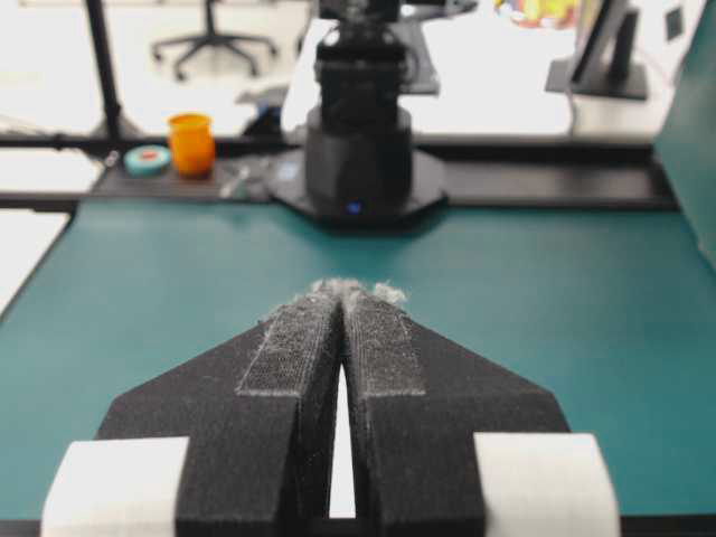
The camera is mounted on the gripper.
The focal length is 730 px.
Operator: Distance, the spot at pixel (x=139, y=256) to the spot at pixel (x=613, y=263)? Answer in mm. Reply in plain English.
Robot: From the spot at pixel (x=139, y=256) to the spot at pixel (x=613, y=263) it is 473 millimetres.
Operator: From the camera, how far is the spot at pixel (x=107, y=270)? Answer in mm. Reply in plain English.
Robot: From the lens, the spot at pixel (x=107, y=270) is about 696 millimetres away.
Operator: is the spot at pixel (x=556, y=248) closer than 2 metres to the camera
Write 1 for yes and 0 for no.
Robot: 1
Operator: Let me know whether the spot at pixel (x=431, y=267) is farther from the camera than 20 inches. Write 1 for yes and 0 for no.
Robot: 1
